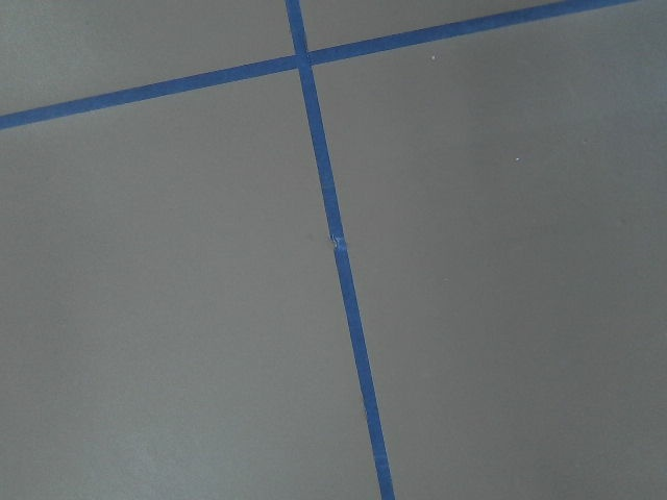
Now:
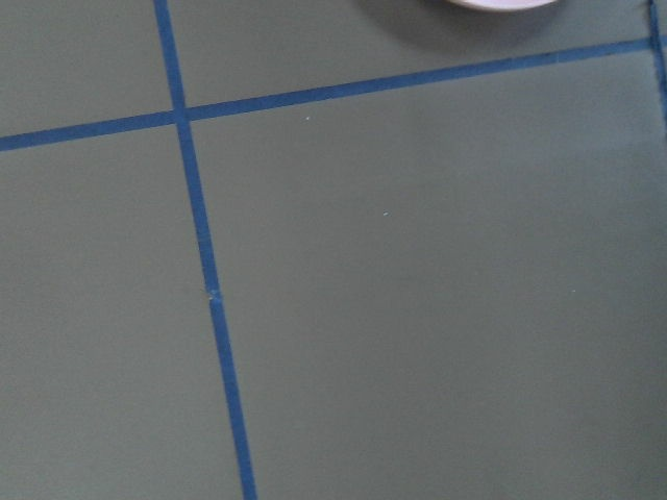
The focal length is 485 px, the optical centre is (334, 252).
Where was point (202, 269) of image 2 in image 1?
[326, 217]
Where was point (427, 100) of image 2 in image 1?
[565, 31]
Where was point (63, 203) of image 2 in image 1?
[193, 153]
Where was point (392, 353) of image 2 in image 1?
[520, 305]
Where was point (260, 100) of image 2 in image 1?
[383, 40]
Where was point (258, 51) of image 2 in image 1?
out of view
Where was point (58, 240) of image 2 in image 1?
[190, 188]
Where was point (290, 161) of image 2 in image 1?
[414, 104]
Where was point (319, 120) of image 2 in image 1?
[445, 58]
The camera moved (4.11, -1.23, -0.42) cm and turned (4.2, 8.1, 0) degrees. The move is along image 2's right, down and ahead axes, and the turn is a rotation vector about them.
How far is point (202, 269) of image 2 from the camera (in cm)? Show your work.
Same point in image 1: (326, 217)
Lens distortion: small
With the camera's turn undone = (326, 217) rotated by (-4.2, -8.1, 0) degrees = (257, 252)
Shift in x = 257 - 202 = 55 px
Pixels from centre = 257 - 334 = -77 px
Depth = (focal length · move right - pixels from centre · move ahead) / shift = (485 · 4.11 - (-77) · (-0.42)) / 55 = (1993.35 - 32.34) / 55 = 1961.01 / 55 = 35.7 cm
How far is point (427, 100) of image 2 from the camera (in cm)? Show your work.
Same point in image 1: (565, 31)
Lens distortion: small
With the camera's turn undone = (565, 31) rotated by (-4.2, -8.1, 0) degrees = (480, 83)
Shift in x = 480 - 427 = 53 px
Pixels from centre = 480 - 334 = 146 px
Depth = (focal length · move right - pixels from centre · move ahead) / shift = (485 · 4.11 - 146 · (-0.42)) / 53 = (1993.35 - (-61.32)) / 53 = 2054.67 / 53 = 38.8 cm
